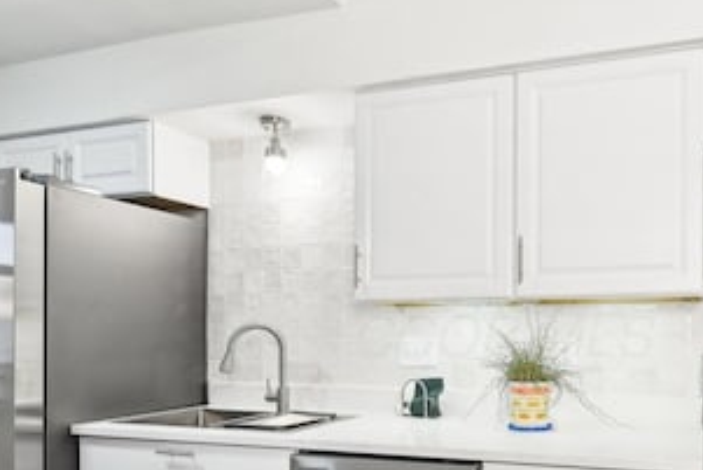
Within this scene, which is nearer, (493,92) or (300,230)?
(493,92)

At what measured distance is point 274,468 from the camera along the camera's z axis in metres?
2.14

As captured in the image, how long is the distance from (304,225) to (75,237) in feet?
2.79

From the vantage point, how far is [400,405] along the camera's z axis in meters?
2.62

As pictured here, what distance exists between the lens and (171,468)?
2.36m

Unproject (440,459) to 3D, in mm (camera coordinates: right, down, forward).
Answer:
(257, 654, 1835)

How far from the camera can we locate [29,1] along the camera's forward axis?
288 cm

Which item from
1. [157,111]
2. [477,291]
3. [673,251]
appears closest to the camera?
[673,251]

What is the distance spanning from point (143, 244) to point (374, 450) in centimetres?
145

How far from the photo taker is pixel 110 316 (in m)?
2.75

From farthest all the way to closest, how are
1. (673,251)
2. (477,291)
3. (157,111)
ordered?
(157,111), (477,291), (673,251)

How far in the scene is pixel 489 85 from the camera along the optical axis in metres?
2.29

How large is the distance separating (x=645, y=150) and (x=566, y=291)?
0.51 metres

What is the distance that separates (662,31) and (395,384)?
1.63 metres

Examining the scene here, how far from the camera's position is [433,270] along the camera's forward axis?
232cm

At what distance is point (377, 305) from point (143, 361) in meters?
0.95

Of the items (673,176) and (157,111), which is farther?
(157,111)

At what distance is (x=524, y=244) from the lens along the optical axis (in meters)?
2.16

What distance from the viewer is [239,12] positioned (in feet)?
9.11

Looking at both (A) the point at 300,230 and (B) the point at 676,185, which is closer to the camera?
(B) the point at 676,185

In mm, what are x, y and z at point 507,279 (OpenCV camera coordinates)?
(534, 150, 2173)

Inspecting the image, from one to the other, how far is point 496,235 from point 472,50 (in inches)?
24.9

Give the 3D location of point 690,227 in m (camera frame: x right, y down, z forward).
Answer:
(1.04, -0.03, 1.87)
